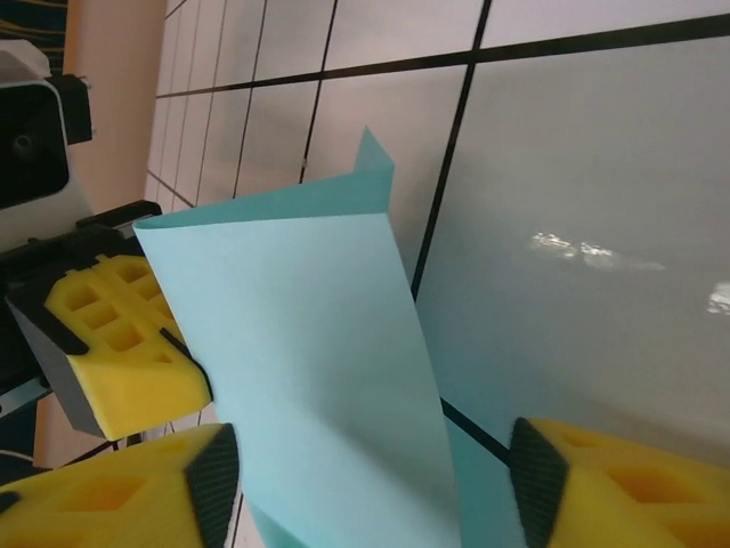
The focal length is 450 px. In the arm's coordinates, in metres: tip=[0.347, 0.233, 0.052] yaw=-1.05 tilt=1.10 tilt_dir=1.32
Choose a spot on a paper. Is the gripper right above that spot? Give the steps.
Paper: at (285, 284)
Spot straight below the gripper: (501, 429)
Error right in the picture ~ -0.008 m
Error up in the picture ~ 0.033 m
Picture right, in the arm's axes = (cos(yaw), sin(yaw)) = (cos(-1.05), sin(-1.05)) = (0.498, -0.867)
Picture up, in the arm's axes = (-sin(yaw), cos(yaw)) = (0.867, 0.498)
Move = error right * picture right + error up * picture up = -0.008 * (0.498, -0.867) + 0.033 * (0.867, 0.498) = (0.025, 0.023) m
Goal = tip + move = (0.347, 0.233) + (0.025, 0.023) = (0.372, 0.256) m
Distance to move = sqrt(0.025**2 + 0.023**2) = 0.034 m
Lined up (within 0.02 m)? 0.034 >= 0.02, so no
